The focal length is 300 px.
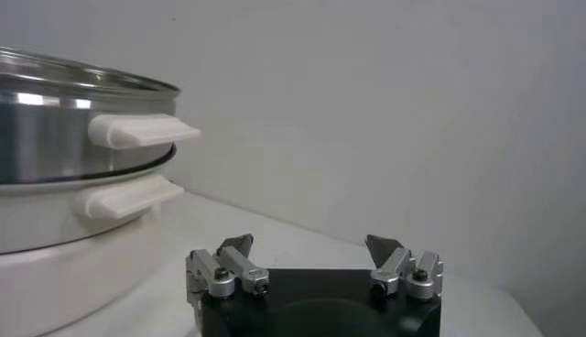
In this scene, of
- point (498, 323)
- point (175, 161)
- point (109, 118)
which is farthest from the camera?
point (175, 161)

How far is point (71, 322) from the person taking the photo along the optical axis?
274 millimetres

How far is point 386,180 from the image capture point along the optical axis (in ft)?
1.674

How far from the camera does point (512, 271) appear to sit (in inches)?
19.05

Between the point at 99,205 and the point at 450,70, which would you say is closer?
the point at 99,205

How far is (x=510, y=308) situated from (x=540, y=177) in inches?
7.98

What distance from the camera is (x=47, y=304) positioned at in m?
0.244

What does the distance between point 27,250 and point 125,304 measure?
11.8 centimetres

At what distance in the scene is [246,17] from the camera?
525 mm

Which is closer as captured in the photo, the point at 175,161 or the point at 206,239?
the point at 206,239

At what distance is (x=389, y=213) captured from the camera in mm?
521

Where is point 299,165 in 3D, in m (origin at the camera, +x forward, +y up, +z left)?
(0.548, 0.008, -0.006)

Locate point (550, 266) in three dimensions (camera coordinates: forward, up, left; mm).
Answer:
(466, -151, -398)

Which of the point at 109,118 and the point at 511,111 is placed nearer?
the point at 109,118

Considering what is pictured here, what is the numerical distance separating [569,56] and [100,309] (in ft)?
2.129

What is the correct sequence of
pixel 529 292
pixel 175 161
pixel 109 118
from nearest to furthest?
pixel 109 118 < pixel 529 292 < pixel 175 161

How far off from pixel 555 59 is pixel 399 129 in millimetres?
222

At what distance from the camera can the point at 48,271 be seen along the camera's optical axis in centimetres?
23.7

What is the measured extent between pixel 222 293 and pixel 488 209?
47.8cm

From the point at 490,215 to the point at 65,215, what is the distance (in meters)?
0.549

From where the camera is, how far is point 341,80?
49.8 cm

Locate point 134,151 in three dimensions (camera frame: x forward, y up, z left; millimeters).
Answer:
(266, 16, 145)

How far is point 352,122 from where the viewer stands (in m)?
0.506
